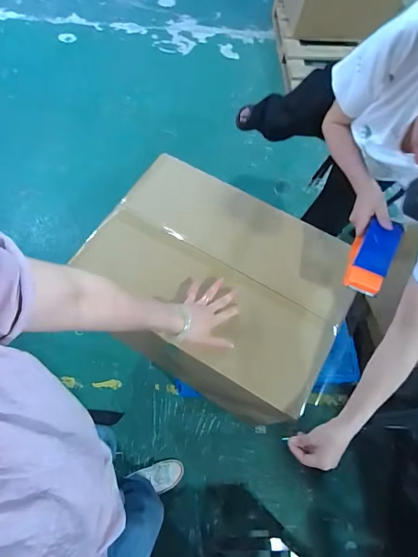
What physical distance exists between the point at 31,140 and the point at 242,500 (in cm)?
205.1

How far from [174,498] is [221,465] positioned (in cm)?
19.3

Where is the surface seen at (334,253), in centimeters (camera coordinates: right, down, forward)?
(28.2, -5.6, 77.8)

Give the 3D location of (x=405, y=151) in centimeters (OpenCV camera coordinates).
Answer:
(34.5, -22.2, 61.8)

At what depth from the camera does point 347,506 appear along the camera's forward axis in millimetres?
1202

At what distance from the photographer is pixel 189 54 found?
2338 millimetres

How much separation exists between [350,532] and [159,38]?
2935 mm

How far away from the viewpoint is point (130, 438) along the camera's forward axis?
1233 mm

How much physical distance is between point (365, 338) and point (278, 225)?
0.600 m

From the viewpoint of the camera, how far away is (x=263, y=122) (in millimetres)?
1519

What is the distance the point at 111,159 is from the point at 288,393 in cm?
163.9

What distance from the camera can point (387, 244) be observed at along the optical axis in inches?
24.83

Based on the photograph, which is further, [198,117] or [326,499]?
[198,117]

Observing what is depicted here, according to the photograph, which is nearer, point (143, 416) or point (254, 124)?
point (143, 416)

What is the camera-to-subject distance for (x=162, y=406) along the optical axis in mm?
1292

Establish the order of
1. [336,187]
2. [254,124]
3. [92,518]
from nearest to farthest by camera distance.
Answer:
[92,518], [336,187], [254,124]

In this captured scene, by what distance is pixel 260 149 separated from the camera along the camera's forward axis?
193.9 cm

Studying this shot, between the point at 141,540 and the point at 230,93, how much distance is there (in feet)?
7.235

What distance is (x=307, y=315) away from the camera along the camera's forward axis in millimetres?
728

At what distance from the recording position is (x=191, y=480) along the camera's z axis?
1.185m

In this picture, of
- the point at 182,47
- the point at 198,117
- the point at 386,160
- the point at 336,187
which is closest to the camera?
the point at 386,160

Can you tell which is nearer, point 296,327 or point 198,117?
point 296,327

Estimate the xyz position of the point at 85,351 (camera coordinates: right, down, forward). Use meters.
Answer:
(-0.502, 0.299, 1.343)
